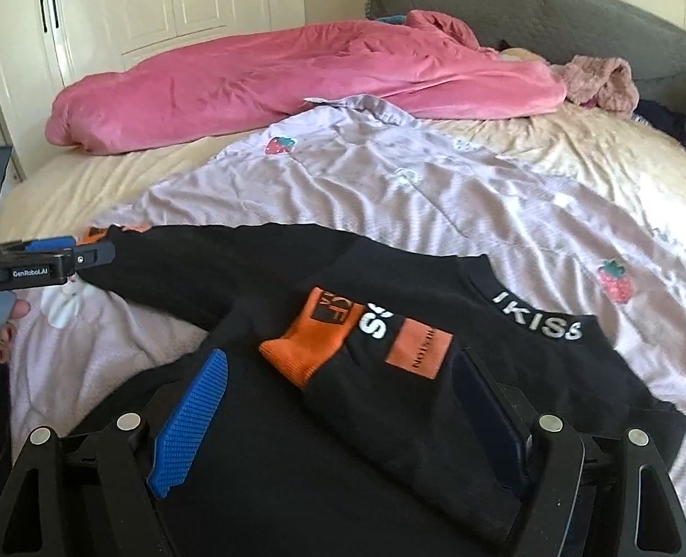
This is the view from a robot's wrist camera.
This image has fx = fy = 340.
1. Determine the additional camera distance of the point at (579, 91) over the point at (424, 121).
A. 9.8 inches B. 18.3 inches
A
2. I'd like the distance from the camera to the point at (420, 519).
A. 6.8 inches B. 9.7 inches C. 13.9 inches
A
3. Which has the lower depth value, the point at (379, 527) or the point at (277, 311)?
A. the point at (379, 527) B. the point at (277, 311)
A
